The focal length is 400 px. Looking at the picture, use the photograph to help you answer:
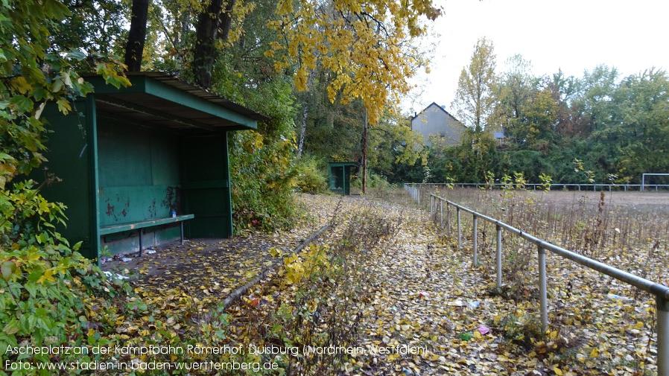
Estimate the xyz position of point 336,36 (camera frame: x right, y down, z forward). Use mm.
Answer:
(35, -2870, 7582)

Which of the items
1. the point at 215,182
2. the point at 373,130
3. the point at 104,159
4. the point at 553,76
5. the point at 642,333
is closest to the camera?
the point at 642,333

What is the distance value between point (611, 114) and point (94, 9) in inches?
1860

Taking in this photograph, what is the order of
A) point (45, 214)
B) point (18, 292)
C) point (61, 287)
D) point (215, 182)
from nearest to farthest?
point (18, 292) < point (61, 287) < point (45, 214) < point (215, 182)

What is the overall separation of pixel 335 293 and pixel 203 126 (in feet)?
15.4

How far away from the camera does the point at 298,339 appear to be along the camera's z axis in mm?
3469

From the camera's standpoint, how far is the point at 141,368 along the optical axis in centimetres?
278

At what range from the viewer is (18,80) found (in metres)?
2.69

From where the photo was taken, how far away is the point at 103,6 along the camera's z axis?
8.62 metres

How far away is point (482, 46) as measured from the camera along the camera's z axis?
3447cm

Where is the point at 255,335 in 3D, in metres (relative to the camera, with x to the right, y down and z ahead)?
(-0.66, 1.24, 3.36)

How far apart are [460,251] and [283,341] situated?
5564 millimetres

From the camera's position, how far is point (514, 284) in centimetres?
528

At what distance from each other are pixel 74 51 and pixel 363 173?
26092mm

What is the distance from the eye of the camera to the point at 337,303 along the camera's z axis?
4.32m

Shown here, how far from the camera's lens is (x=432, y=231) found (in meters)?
11.2

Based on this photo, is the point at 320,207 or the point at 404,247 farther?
the point at 320,207

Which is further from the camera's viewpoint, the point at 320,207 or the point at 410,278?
the point at 320,207

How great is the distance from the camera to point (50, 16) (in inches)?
102

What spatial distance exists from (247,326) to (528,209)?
336 inches

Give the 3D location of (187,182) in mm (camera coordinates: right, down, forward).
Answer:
(-3105, -110, 8430)

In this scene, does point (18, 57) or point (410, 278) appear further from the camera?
point (410, 278)

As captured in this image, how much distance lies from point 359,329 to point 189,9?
942cm
